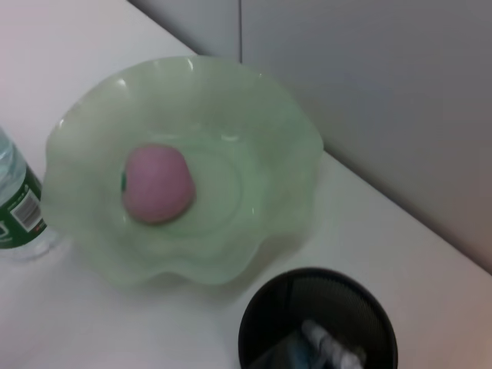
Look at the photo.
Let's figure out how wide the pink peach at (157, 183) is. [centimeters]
around 5.7 cm
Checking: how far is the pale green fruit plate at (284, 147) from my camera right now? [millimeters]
around 399 mm
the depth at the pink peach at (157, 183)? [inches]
around 14.2 in
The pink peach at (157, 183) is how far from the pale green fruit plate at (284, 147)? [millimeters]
around 113 mm
